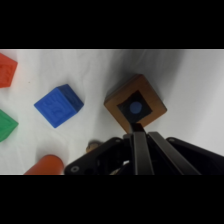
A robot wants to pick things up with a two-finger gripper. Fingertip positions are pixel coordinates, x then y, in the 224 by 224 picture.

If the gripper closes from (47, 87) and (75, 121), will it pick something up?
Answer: Yes

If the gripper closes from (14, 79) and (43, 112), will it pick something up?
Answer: No

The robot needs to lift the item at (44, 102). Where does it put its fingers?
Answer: [[49, 88], [74, 119]]

